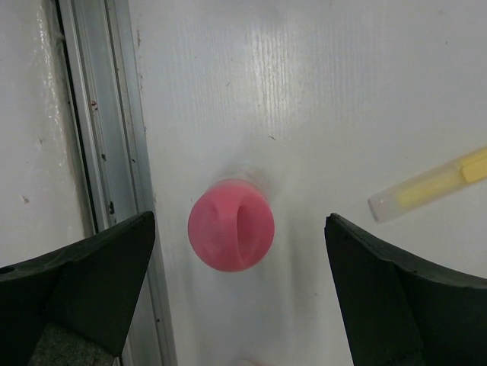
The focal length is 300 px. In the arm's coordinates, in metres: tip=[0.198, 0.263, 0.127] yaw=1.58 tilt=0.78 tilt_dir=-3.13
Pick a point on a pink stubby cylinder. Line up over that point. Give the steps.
Pink stubby cylinder: pixel (230, 223)
Going straight down, the gripper lands at: (238, 219)
Error right in the image ≈ -0.002 m
Error up in the image ≈ 0.003 m
Image right, in the arm's axes = (cos(yaw), sin(yaw)) = (cos(1.58), sin(1.58)) = (-0.009, 1.000)
Image up, in the arm's axes = (-sin(yaw), cos(yaw)) = (-1.000, -0.009)
Move = error right × image right + error up × image up = -0.002 × (-0.009, 1.000) + 0.003 × (-1.000, -0.009) = (-0.003, -0.002) m
Target = tip + move = (0.198, 0.263) + (-0.003, -0.002) = (0.195, 0.261) m
Distance to move = √((-0.003)² + (-0.002)²) = 0.004 m
Already lined up (within 0.02 m)? 0.004 < 0.02, so yes
